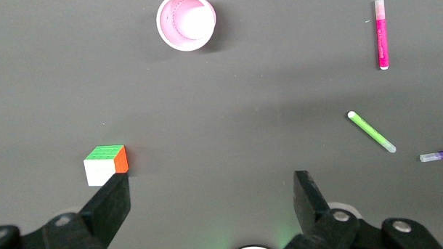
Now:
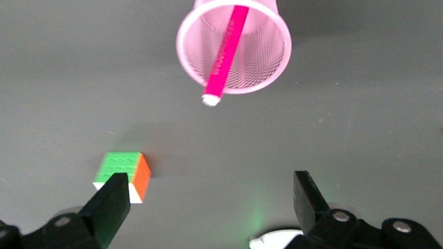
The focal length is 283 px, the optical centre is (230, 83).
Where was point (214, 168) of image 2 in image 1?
[182, 163]
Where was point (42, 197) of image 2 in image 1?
[28, 207]
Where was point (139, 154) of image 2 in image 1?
[121, 147]
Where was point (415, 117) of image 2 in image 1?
[322, 104]
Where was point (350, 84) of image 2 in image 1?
[270, 76]
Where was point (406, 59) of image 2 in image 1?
[300, 56]
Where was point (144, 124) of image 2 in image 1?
[131, 115]
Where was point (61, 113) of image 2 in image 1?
[71, 106]
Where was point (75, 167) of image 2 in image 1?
[68, 165]
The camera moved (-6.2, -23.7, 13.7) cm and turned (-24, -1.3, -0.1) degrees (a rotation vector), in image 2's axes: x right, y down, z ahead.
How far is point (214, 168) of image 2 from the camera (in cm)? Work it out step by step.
Match in image 1: (182, 163)
Lens distortion: small
With the camera's turn undone = (182, 163) rotated by (24, 1.3, 0.1) degrees = (190, 42)
Shift in y = 42 - 168 = -126 px
Pixels from centre = 42 - 83 = -41 px
Depth = (focal length · move down - pixels from centre · move ahead) / shift = (283 · (-23.7) - (-41) · 13.7) / (-126) = (-6707.1 - (-561.7)) / (-126) = -6145.4 / (-126) = 48.8 cm
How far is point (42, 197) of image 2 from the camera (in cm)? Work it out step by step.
Match in image 1: (28, 207)
Lens distortion: small
With the camera's turn undone = (28, 207) rotated by (24, 1.3, 0.1) degrees = (54, 80)
Shift in y = 80 - 197 = -117 px
Pixels from centre = 80 - 83 = -3 px
Depth = (focal length · move down - pixels from centre · move ahead) / shift = (283 · (-23.7) - (-3) · 13.7) / (-117) = (-6707.1 - (-41.1)) / (-117) = -6666 / (-117) = 57.0 cm
